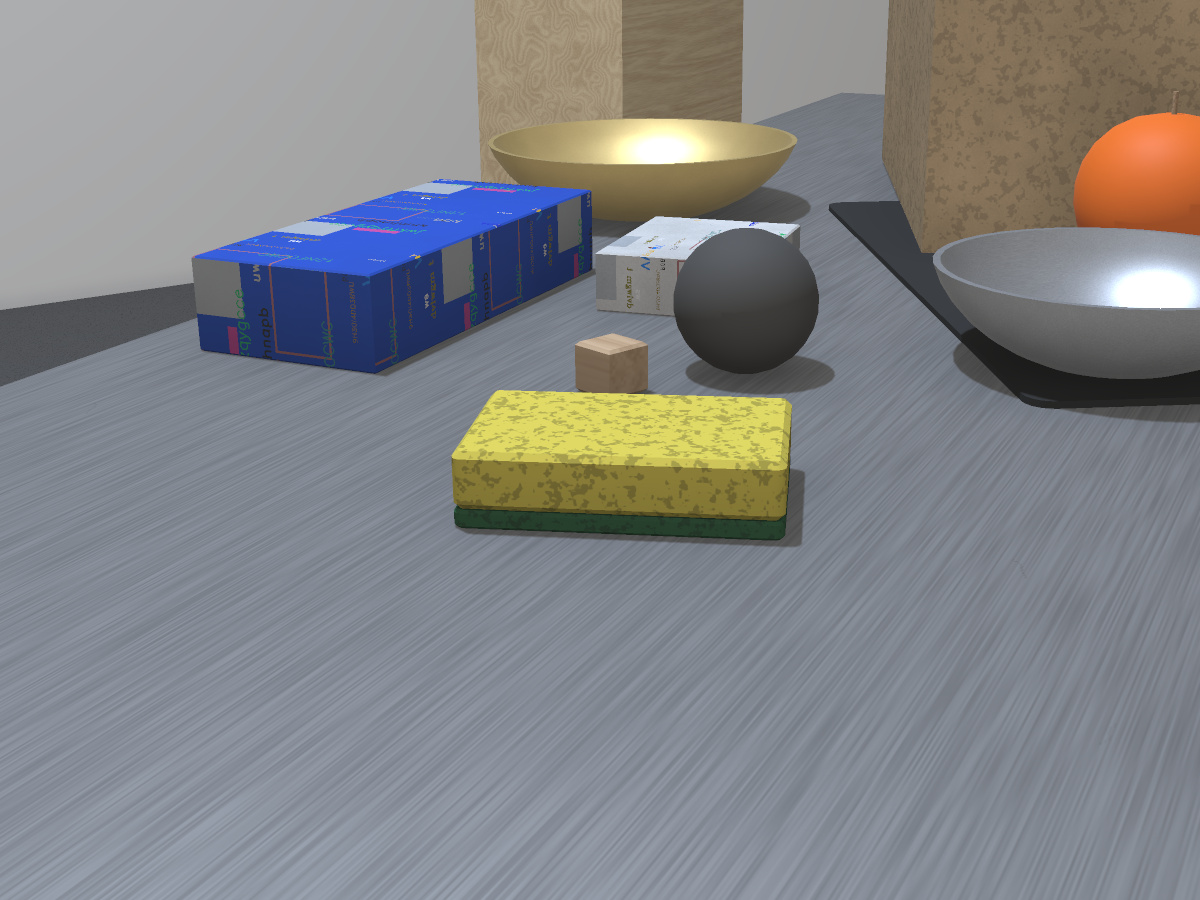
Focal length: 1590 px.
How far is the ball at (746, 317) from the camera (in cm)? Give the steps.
Real span ≈ 5.5 cm
Endpoints: (746, 228), (746, 373)
Span in pixels = 373 - 228 = 145 px
Distance = focal length × real span / span in pixels = 1590 × 5.5 / 145 = 60.3 cm
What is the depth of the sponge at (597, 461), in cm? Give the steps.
Real span ≈ 10.0 cm
Endpoints: (451, 456), (789, 469)
Span in pixels = √((789 - 451)² + (469 - 456)²) = 338 px
Distance = focal length × real span / span in pixels = 1590 × 10.0 / 338 = 47.0 cm
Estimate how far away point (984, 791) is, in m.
0.339
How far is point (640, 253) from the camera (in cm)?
71.2
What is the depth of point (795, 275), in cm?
60.2
